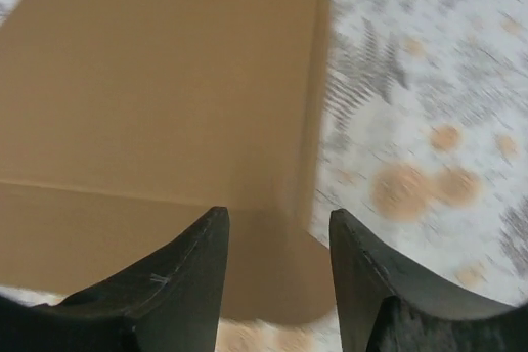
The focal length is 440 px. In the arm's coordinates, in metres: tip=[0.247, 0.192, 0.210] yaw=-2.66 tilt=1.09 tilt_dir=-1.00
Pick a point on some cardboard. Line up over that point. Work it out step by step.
Cardboard: at (127, 116)
Where the gripper would land: (326, 241)
Error right in the image ≈ -0.112 m
Error up in the image ≈ 0.073 m
Image right, in the arm's axes = (cos(yaw), sin(yaw)) = (cos(-2.66), sin(-2.66)) = (-0.886, -0.463)
Image up, in the arm's axes = (-sin(yaw), cos(yaw)) = (0.463, -0.886)
Move = error right · image right + error up · image up = -0.112 · (-0.886, -0.463) + 0.073 · (0.463, -0.886) = (0.133, -0.013) m
Goal = tip + move = (0.247, 0.192) + (0.133, -0.013) = (0.380, 0.179) m
Distance to move = √(0.133² + (-0.013)²) = 0.134 m
Lined up before the move (within 0.02 m)? 0.134 ≥ 0.02, so no
